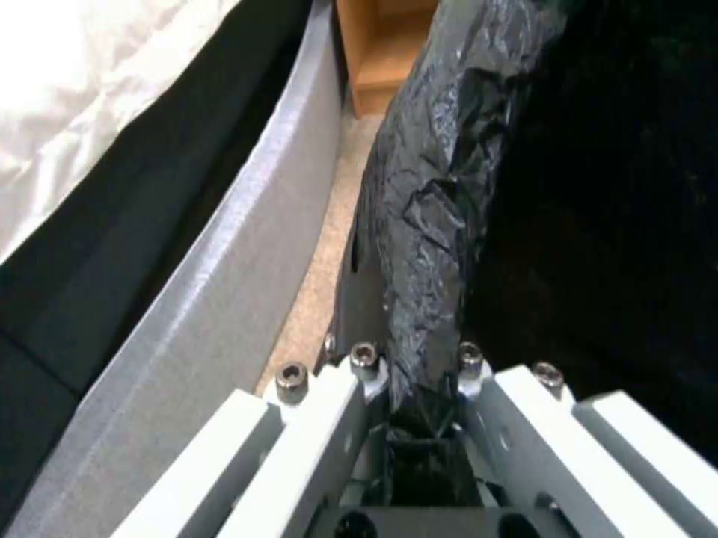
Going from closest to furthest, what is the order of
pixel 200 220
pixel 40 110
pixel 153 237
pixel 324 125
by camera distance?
pixel 40 110
pixel 153 237
pixel 200 220
pixel 324 125

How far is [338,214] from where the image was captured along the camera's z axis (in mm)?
731

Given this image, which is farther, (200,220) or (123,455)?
(200,220)

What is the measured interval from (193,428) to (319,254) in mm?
316

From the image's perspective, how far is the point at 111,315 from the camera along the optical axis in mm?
381

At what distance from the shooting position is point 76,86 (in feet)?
0.938

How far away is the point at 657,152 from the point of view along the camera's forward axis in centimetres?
17.3

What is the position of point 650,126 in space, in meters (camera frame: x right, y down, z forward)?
(0.136, -0.050, 0.169)

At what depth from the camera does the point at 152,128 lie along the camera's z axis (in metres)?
0.398

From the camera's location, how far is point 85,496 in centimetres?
34.0

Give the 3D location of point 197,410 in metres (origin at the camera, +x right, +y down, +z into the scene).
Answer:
(-0.200, 0.132, 0.449)

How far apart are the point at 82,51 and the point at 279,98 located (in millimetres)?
387

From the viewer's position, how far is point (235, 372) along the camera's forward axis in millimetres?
504

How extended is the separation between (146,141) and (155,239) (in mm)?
83

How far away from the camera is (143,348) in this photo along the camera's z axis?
39.2cm

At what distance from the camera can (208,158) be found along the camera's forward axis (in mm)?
486

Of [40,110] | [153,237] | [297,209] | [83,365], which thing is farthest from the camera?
[297,209]

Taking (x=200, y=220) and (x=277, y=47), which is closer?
(x=200, y=220)

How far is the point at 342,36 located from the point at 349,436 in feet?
2.657

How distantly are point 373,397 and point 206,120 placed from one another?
1.527 ft

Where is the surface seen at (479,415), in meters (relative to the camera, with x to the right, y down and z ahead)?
(0.032, 0.029, 0.096)

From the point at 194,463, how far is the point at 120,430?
0.369 metres
